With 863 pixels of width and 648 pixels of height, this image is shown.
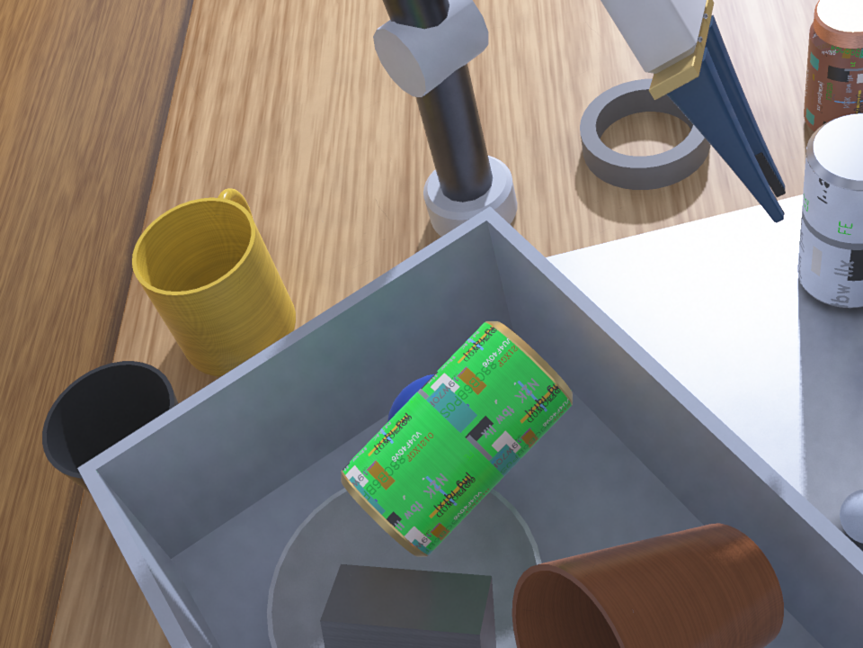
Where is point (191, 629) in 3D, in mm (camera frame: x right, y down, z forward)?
(-132, 168, 625)

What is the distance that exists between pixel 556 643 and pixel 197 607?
273 millimetres

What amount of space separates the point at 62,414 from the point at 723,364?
0.439 meters

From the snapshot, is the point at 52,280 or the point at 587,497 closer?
the point at 587,497

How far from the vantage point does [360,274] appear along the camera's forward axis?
883mm

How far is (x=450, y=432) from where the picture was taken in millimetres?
590

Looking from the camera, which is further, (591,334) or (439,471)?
(591,334)

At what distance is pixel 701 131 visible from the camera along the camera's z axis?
0.540 metres

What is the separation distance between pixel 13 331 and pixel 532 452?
1.573ft

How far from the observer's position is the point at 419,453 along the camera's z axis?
59.0cm

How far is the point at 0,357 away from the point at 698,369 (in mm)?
563

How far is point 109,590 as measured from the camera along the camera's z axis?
75.4 cm

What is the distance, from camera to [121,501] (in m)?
0.689

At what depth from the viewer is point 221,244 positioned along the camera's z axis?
2.826 ft

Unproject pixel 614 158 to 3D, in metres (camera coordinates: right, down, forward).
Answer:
(0.140, -0.127, 0.871)

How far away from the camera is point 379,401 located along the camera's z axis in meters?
0.776

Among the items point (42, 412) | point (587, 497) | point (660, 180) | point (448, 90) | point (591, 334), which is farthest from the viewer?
point (42, 412)
